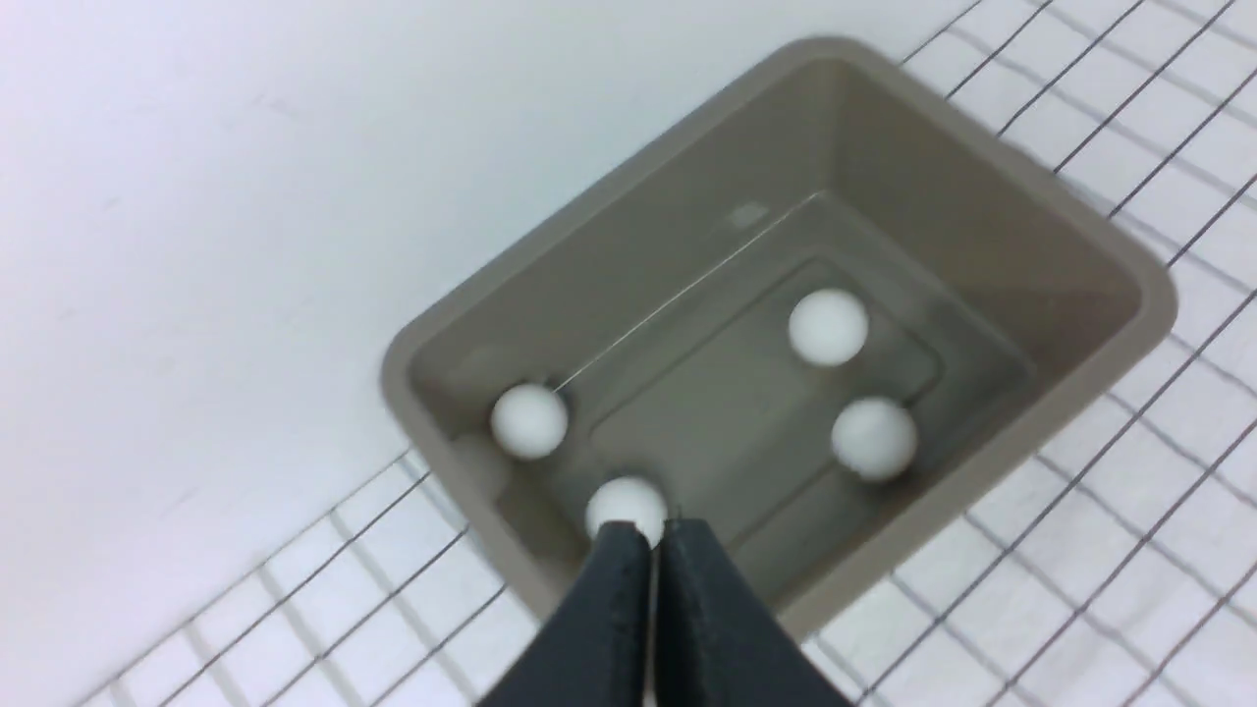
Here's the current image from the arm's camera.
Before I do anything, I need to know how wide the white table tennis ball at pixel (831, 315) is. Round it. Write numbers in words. four centimetres
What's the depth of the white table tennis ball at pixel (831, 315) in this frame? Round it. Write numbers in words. forty-five centimetres
